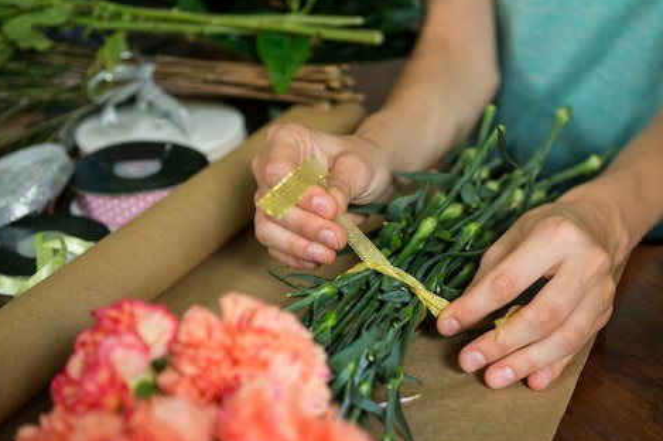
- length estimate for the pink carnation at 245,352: 3.1 inches
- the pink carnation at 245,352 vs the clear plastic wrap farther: The clear plastic wrap
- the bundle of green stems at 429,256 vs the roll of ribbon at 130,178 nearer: The bundle of green stems
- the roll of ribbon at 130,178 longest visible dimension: 4.1 inches
